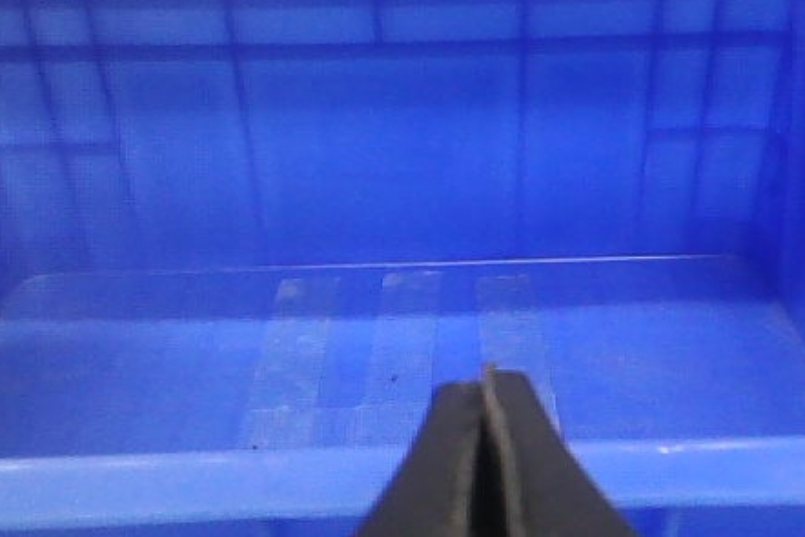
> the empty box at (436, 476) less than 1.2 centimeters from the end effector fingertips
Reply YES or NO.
NO.
